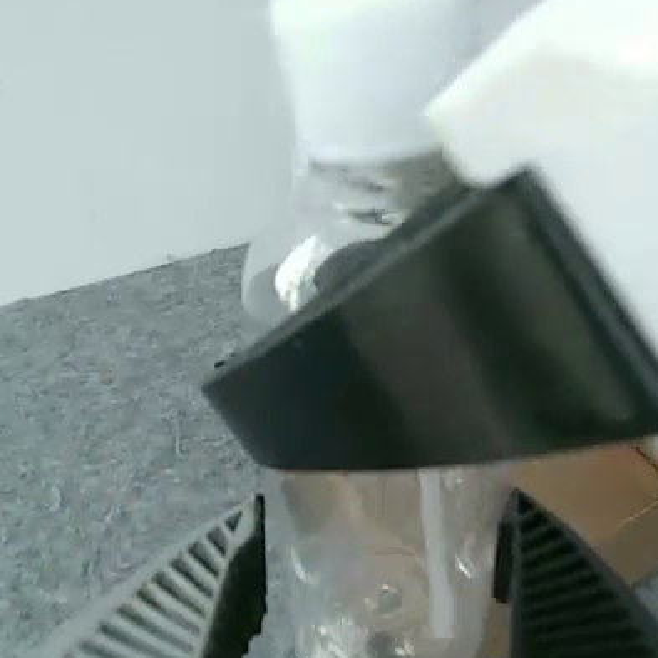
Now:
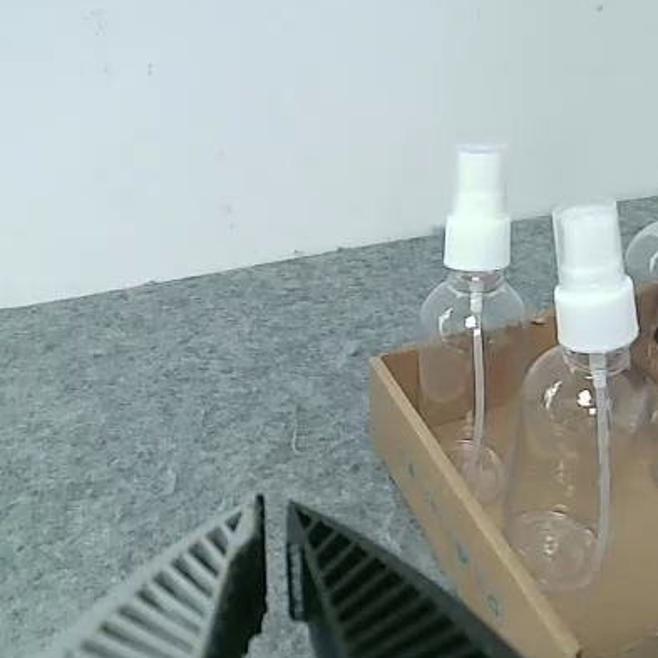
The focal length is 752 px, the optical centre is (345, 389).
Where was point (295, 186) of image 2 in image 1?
[162, 191]
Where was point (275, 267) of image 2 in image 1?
[149, 273]
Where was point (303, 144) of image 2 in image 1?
[166, 149]
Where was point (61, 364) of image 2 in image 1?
out of view
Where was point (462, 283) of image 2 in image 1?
moved
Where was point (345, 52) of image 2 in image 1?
[197, 56]
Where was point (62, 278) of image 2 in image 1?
out of view
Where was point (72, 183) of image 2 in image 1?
out of view
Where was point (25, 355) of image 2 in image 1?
out of view
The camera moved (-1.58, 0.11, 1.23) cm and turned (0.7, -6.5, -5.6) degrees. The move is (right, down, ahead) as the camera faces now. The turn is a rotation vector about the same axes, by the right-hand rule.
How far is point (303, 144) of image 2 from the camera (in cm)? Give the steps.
Match in image 1: (166, 149)
Lens distortion: small
Without the rotation = (166, 149) rotated by (-0.7, 6.5, 5.6) degrees = (278, 152)
Disparity in x = 278 − 303 = -25 px
Pixels from centre = 278 − 345 = -67 px
Depth = (focal length × move right − pixels from centre × move ahead) ÷ disparity = (752 × (-1.58) − (-67) × 1.23) ÷ (-25) = (-1188.16 − (-82.41)) ÷ (-25) = -1105.75 ÷ (-25) = 44.2 cm
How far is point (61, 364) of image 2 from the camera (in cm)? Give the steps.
Match in image 1: out of view, so can't triangulate
Estimated depth ≈ 38.0 cm
